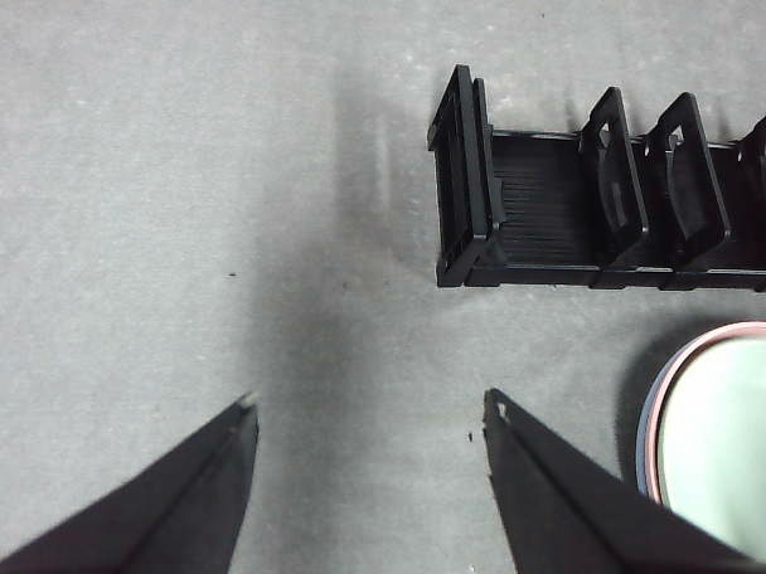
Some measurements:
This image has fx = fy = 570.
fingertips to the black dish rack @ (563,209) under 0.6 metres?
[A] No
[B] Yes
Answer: [B]
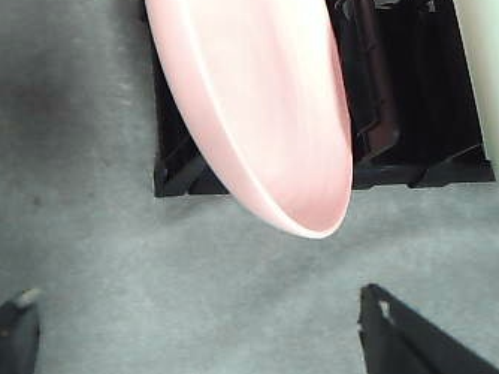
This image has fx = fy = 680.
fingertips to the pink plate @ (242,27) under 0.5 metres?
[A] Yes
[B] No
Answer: [A]
